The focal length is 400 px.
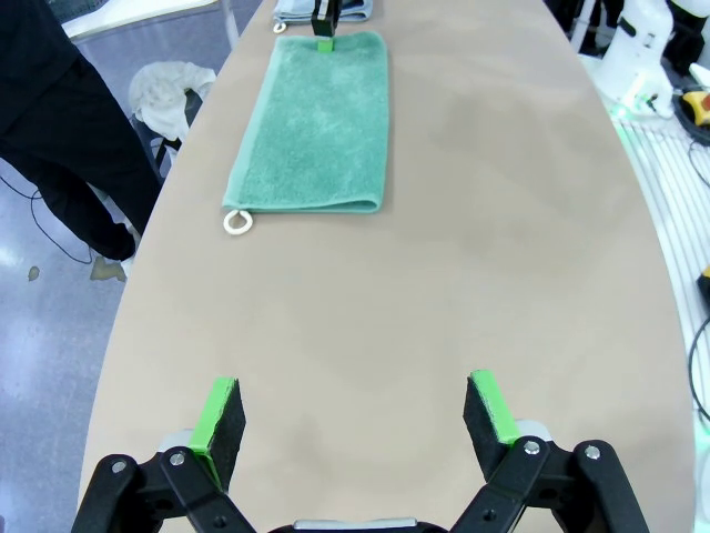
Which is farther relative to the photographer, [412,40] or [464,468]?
[412,40]

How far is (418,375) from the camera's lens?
331mm

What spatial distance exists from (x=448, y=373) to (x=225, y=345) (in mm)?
199

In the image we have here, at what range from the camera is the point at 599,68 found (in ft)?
2.314

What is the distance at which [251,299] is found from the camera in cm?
37.1

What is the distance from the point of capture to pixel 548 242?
0.386 m

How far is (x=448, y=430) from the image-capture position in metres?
0.308

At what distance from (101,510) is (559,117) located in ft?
1.968

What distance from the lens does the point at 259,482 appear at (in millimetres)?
294

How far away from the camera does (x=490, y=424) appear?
10.4cm

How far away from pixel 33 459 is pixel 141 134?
131.9 centimetres

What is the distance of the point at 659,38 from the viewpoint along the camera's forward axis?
1.708 feet

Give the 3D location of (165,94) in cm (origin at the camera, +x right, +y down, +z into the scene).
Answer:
(-65.0, -62.3, 119.7)

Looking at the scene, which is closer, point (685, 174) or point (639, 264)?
point (639, 264)

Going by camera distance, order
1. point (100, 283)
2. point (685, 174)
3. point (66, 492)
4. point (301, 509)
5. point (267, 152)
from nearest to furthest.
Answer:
point (301, 509), point (267, 152), point (685, 174), point (66, 492), point (100, 283)

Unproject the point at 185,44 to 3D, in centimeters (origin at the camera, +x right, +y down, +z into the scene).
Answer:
(-91.5, -125.5, 182.0)

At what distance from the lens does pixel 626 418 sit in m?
0.297

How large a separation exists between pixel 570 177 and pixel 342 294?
30.9 cm

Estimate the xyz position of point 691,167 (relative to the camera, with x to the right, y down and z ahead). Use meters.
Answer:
(0.732, -0.232, 0.625)

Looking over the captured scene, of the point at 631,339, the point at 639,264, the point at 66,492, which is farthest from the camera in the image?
the point at 66,492

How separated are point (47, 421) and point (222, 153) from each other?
1.421m

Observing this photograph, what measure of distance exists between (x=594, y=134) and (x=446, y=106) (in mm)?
212

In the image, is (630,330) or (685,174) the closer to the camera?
(630,330)
